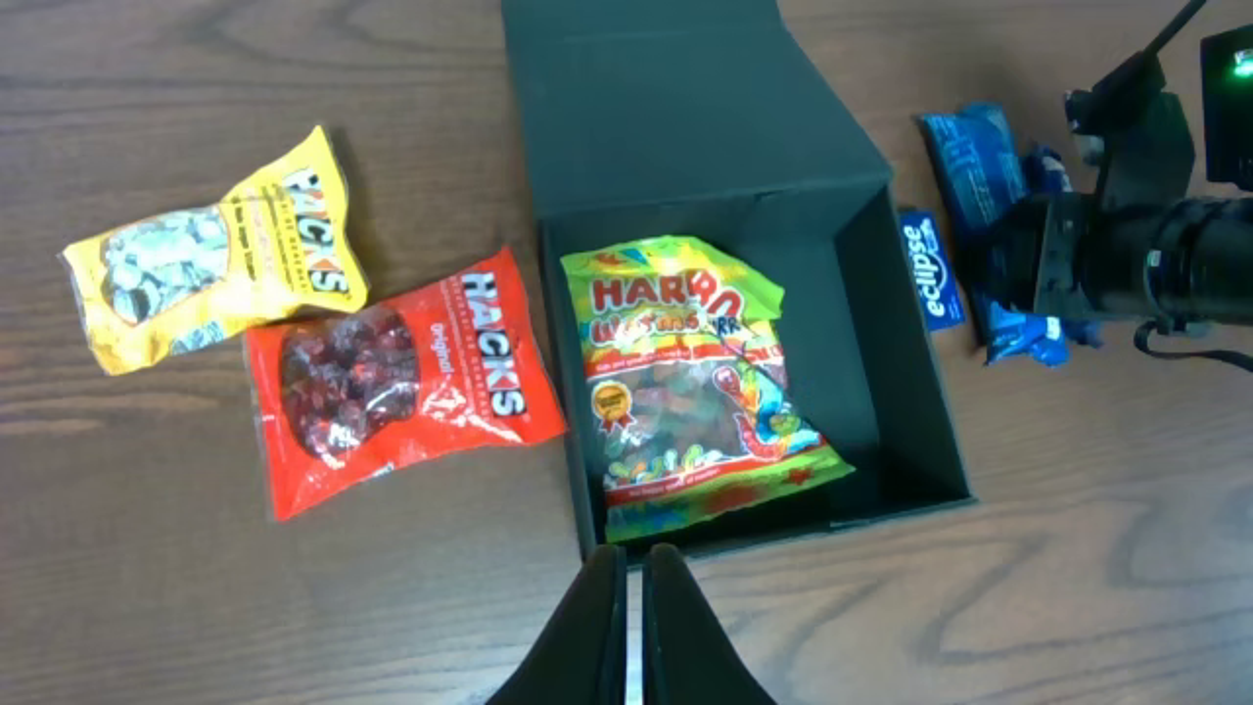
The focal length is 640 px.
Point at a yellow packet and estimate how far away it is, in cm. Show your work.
Position in the image: (198, 273)
Edge pixels: (79, 299), (344, 216)
Size in pixels = √((344 - 79)² + (299 - 216)²) = 278 px
True size ≈ 14.9 cm
Depth = focal length × true size / size in pixels = 640 × 14.9 / 278 = 34.3 cm
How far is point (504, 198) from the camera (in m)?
0.411
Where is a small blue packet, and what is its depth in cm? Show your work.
Position in the image: (946, 296)
Edge pixels: (915, 213), (948, 327)
Size in pixels = √((948 - 915)² + (327 - 213)²) = 119 px
True size ≈ 7.8 cm
Depth = focal length × true size / size in pixels = 640 × 7.8 / 119 = 41.9 cm
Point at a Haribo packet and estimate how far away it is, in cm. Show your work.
Position in the image: (711, 449)
Edge pixels: (673, 235), (731, 509)
Size in pixels = √((731 - 673)² + (509 - 235)²) = 280 px
True size ≈ 16.1 cm
Depth = focal length × true size / size in pixels = 640 × 16.1 / 280 = 36.8 cm
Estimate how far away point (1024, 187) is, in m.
0.418
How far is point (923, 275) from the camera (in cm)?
40.5
